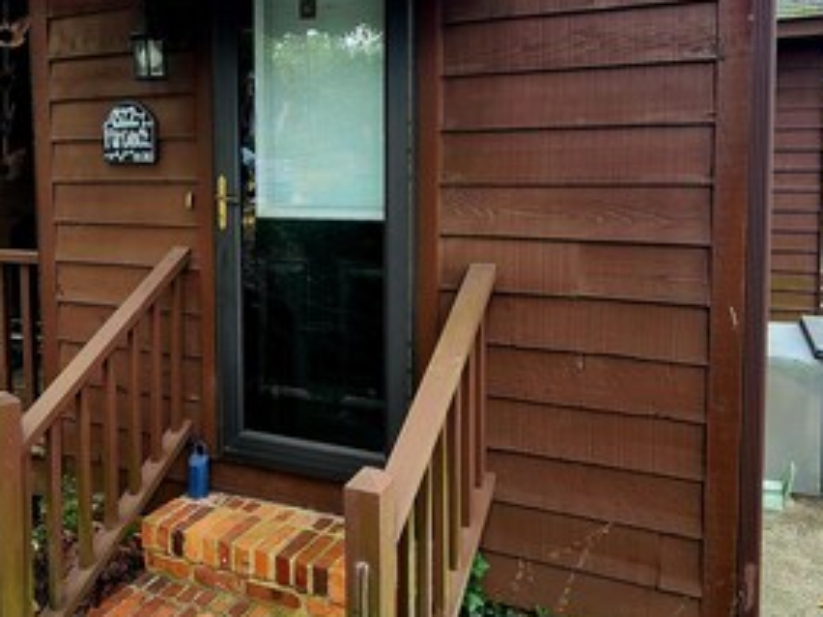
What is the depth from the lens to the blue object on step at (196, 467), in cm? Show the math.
Opposite edges: (200, 443), (196, 499)
Physical size parallel to the image plane: about 22.0 cm
Apparent size = sqrt((200 - 196)^2 + (499 - 443)^2) = 56 px
Focal length: about 770 px
Distance from the camera = focal length * physical size / apparent size = 770 * 22.0 / 56 = 302.5 cm
